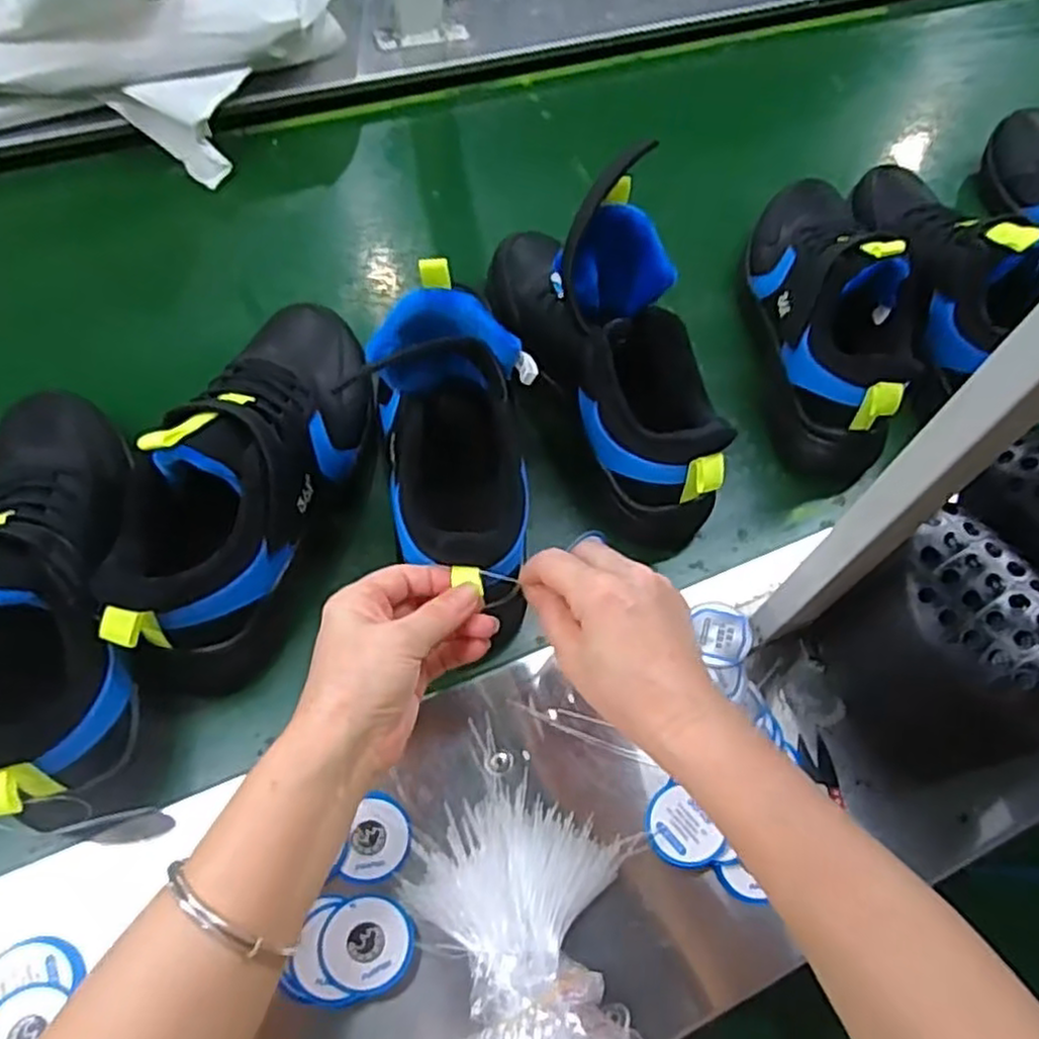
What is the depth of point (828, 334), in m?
0.552
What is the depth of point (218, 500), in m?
0.420
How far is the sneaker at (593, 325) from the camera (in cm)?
53.1
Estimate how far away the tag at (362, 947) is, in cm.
39.9
